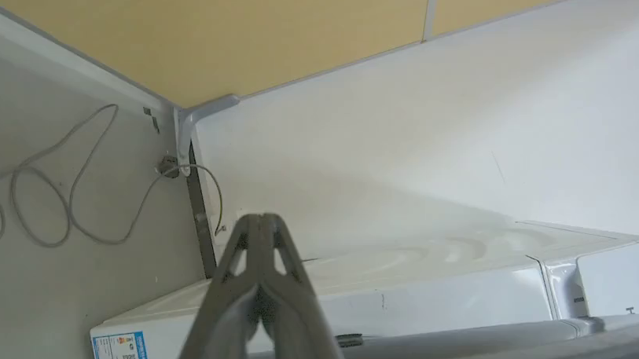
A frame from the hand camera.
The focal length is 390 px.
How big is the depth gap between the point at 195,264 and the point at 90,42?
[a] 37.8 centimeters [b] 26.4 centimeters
a
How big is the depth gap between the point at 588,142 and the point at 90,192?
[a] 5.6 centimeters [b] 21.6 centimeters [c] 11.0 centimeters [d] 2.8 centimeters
b
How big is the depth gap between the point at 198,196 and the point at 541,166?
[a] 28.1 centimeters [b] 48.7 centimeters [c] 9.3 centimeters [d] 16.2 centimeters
d
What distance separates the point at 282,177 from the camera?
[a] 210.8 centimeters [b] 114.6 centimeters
b
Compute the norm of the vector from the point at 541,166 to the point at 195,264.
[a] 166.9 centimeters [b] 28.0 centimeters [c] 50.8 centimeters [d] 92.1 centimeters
d
